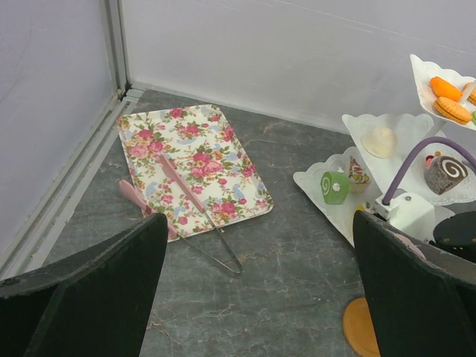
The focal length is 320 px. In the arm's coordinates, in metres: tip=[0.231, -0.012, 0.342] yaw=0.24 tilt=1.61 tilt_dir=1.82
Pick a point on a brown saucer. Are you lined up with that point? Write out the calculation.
Brown saucer: pixel (359, 334)
Spot straight below the gripper: below the image
Gap right in the image ≈ 0.212 m
Gap up in the image ≈ 0.054 m
Image right, in the arm's axes = (cos(yaw), sin(yaw)) = (cos(0.24), sin(0.24)) = (0.971, 0.238)
Image up, in the arm's axes = (-sin(yaw), cos(yaw)) = (-0.238, 0.971)
Move = gap right × image right + gap up × image up = 0.212 × (0.971, 0.238) + 0.054 × (-0.238, 0.971) = (0.193, 0.103) m
Target = tip + move = (0.231, -0.012) + (0.193, 0.103) = (0.424, 0.091) m
Distance to move = √(0.193² + 0.103²) = 0.219 m
Lined up (within 0.02 m)? 0.219 ≥ 0.02, so no
